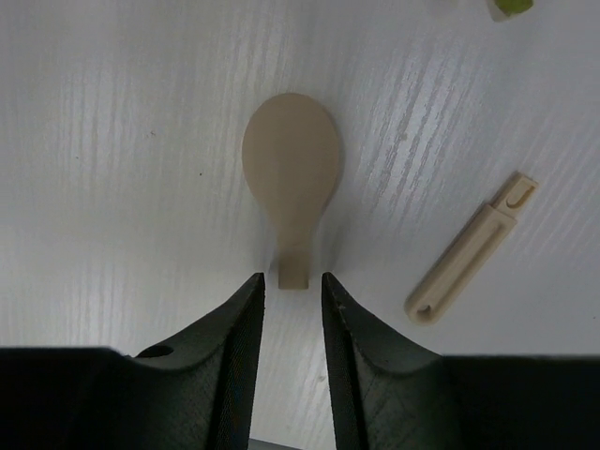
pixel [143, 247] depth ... 15.3 cm
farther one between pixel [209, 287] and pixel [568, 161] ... Pixel [209, 287]
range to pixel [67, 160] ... 13.8 cm
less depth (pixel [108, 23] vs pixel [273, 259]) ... Pixel [108, 23]
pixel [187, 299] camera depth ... 16.4 cm
